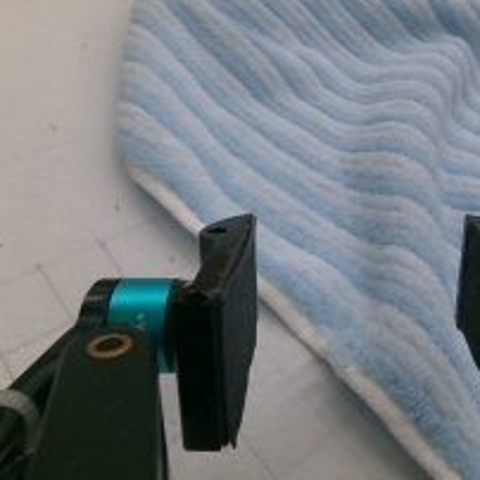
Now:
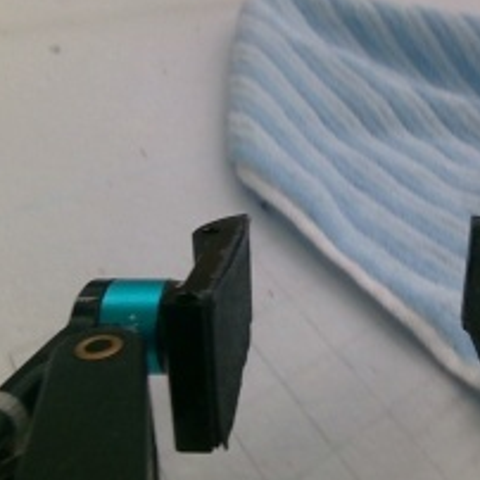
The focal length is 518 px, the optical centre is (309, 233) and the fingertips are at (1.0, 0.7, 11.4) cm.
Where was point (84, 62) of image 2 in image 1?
out of view
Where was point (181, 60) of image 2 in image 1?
[100, 33]
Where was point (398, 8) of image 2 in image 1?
out of view
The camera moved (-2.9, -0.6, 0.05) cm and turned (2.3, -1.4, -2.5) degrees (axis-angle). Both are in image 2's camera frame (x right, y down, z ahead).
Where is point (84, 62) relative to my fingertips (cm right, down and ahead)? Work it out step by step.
Match in image 1: out of view, so can't triangulate
Estimated depth ≈ 26.1 cm
Right of the camera = (x - centre x) · depth / focal length = (84 - 309) · 26.1 / 518 = -11.3 cm
Down from the camera = (y - centre y) · depth / focal length = (62 - 233) · 26.1 / 518 = -8.6 cm
From the fingertips = (right, down, depth) - fingertips = (-11.3, -8.6, 26.1) - (1.0, 0.7, 11.4) = (-12.3, -9.3, 14.7) cm
Is that point where the fingertips would close? no
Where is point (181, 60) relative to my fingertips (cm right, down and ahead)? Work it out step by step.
Match in image 1: (100, 33)
Lens distortion: small
Without the rotation = (100, 33) rotated by (-2.3, 1.4, 2.5) degrees = (126, 50)
Disparity in x = 126 - 181 = -55 px
Pixels from centre = 126 - 309 = -183 px
Depth = (focal length · move right - pixels from centre · move ahead) / disparity = (518 · (-2.9) - (-183) · 0.05) / (-55) = (-1502.2 - (-9.15)) / (-55) = -1493.05 / (-55) = 27.1 cm
Right of the camera = (x - centre x) · depth / focal length = (181 - 309) · 27.1 / 518 = -6.7 cm
Down from the camera = (y - centre y) · depth / focal length = (60 - 233) · 27.1 / 518 = -9.1 cm
From the fingertips = (right, down, depth) - fingertips = (-6.7, -9.1, 27.1) - (1.0, 0.7, 11.4) = (-7.7, -9.8, 15.7) cm
Is that point where the fingertips would close? no
